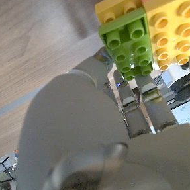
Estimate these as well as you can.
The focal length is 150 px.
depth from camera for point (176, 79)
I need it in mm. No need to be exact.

376

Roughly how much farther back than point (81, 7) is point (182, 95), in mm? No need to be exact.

252

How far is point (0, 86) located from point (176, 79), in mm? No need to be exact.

383

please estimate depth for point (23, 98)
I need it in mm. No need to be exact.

231

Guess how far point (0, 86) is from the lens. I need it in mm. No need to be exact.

185

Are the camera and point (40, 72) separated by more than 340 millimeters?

Nope.

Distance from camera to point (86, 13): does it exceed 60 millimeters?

Yep.

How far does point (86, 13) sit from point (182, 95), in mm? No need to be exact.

356

